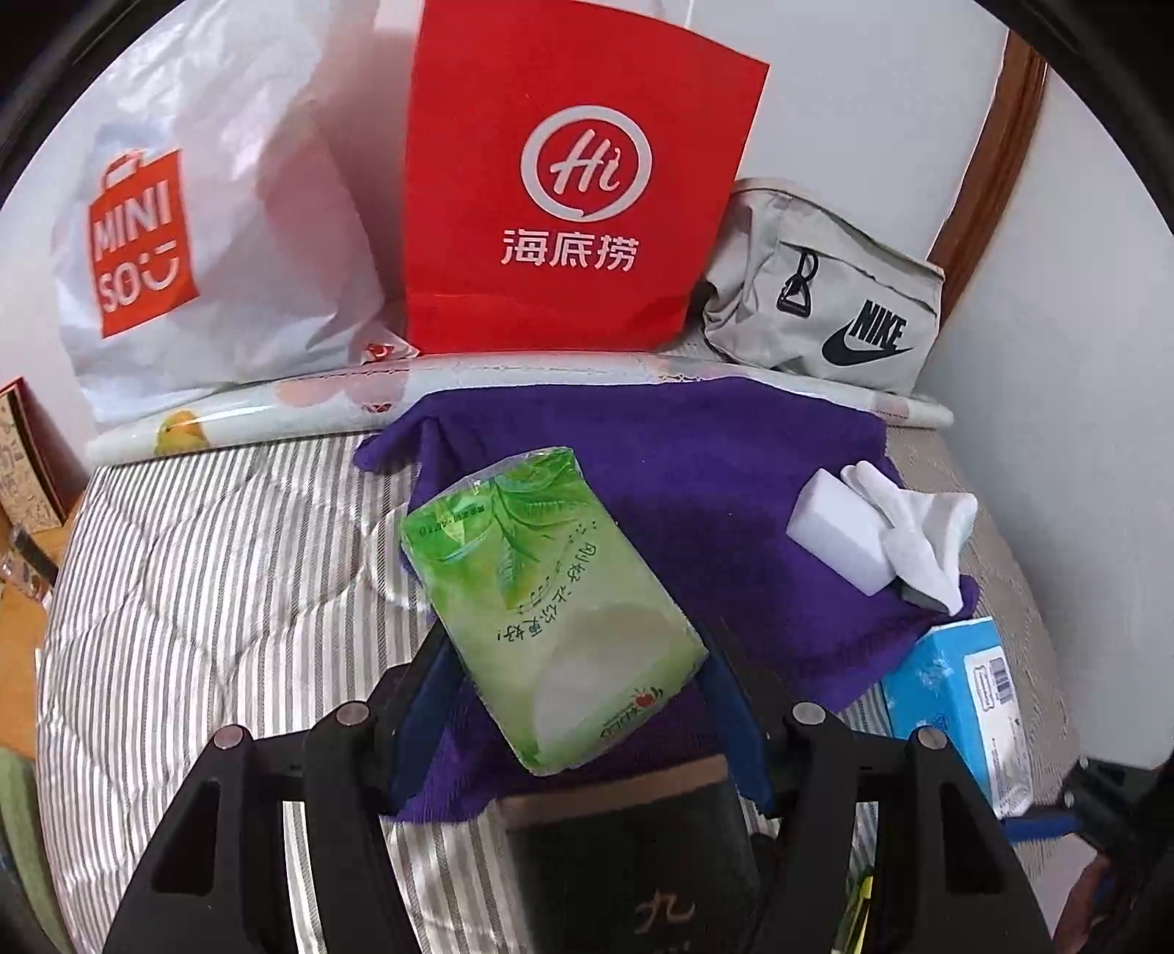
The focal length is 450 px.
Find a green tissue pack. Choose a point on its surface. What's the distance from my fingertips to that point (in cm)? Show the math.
Where the fingertips would meet: at (579, 627), depth ≈ 13.1 cm
Green tissue pack: at (572, 643), depth ≈ 10.0 cm
Forward = object depth - fingertip depth = 10.0 - 13.1 = -3.1 cm
Right of the fingertips ≈ -0.1 cm
Down from the fingertips ≈ -0.4 cm
Total distance = sqrt(forward^2 + right^2 + down^2) = sqrt((-3.1)^2 + (-0.1)^2 + (-0.4)^2) = 3.1 cm
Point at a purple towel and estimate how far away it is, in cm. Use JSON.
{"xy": [703, 468], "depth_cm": 29.3}
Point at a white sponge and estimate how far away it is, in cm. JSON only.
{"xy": [833, 525], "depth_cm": 24.8}
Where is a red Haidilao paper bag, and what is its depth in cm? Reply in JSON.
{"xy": [577, 140], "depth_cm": 20.7}
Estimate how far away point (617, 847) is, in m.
0.11
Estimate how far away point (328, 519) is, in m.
0.22
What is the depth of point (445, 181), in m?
0.21
